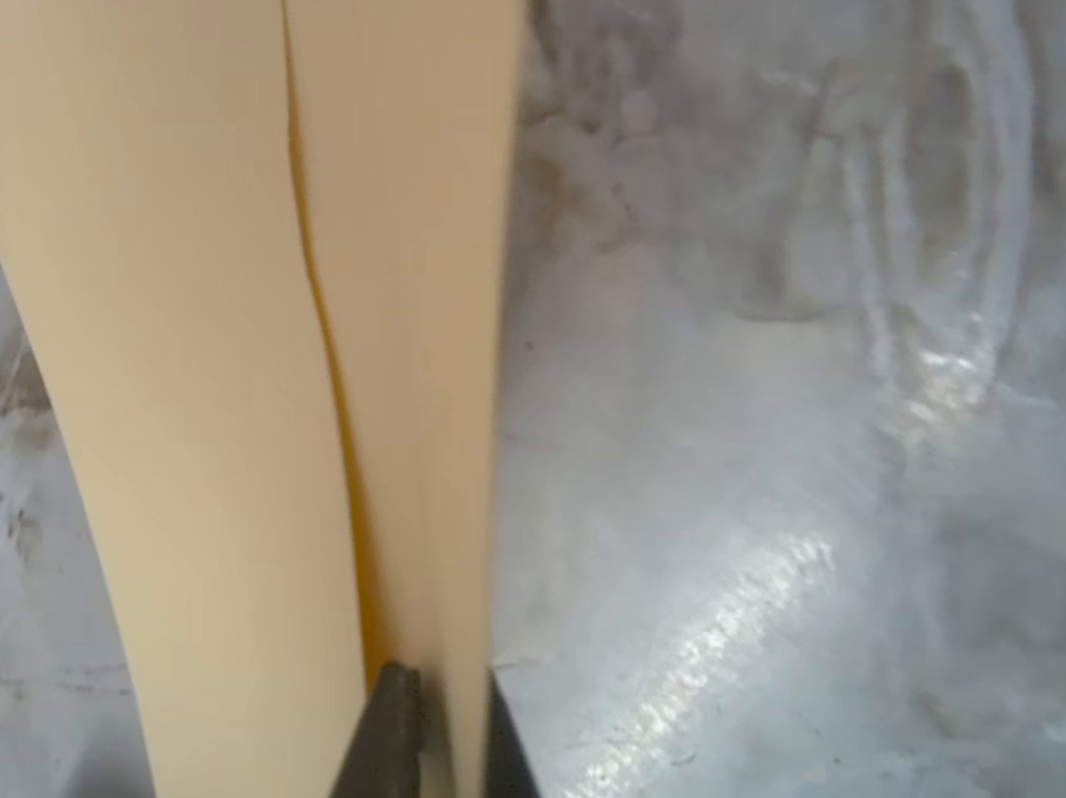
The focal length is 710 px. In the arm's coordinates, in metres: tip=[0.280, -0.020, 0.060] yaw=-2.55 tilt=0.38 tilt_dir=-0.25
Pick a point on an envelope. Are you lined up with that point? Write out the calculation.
Envelope: at (188, 161)
Going straight down, the gripper lands at: (506, 523)
Gap right in the image ≈ -0.065 m
Gap up in the image ≈ 0.066 m
Image right, in the arm's axes = (cos(yaw), sin(yaw)) = (cos(-2.55), sin(-2.55)) = (-0.830, -0.558)
Image up, in the arm's axes = (-sin(yaw), cos(yaw)) = (0.558, -0.830)
Move = gap right · image right + gap up · image up = -0.065 · (-0.830, -0.558) + 0.066 · (0.558, -0.830) = (0.091, -0.019) m
New position = tip + move = (0.280, -0.020) + (0.091, -0.019) = (0.371, -0.039) m
Distance to move = √(0.091² + (-0.019)²) = 0.093 m
Lined up (within 0.02 m)? 0.093 ≥ 0.02, so no
